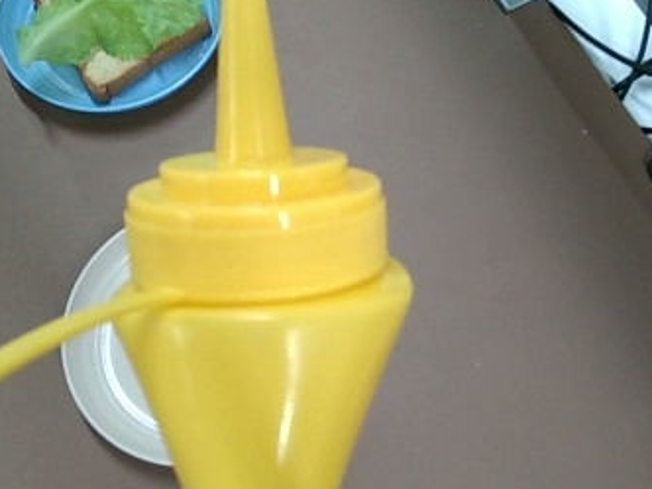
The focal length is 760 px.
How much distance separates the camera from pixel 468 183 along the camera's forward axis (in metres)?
0.620

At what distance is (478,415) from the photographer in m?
0.555

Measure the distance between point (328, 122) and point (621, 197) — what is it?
0.813 feet

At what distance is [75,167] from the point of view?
0.635 metres

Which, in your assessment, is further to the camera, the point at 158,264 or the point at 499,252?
the point at 499,252

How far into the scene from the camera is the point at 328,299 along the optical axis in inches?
3.92

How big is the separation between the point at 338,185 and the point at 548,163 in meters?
0.555

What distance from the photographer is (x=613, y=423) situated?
1.802 ft

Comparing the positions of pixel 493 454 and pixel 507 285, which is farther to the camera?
pixel 507 285

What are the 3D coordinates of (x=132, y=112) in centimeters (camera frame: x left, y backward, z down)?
(16.4, -65.2, -11.1)

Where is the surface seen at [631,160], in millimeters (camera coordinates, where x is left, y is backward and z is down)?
(-252, -623, -70)

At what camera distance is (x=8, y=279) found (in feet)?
1.978

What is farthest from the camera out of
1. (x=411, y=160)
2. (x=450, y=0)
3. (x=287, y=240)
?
(x=450, y=0)

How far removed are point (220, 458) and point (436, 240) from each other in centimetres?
51.6

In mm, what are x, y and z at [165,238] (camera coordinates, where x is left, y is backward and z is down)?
(21, -98, -1)

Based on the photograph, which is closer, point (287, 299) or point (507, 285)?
point (287, 299)

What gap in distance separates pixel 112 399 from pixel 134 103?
23.9cm

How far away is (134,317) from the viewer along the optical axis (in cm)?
9.9

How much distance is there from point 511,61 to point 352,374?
1.989 feet

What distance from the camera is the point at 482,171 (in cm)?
62.4

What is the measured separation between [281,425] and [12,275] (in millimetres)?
560

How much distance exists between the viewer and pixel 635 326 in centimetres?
57.4

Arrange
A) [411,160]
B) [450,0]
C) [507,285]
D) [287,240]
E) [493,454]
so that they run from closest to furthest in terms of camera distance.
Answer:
[287,240] < [493,454] < [507,285] < [411,160] < [450,0]
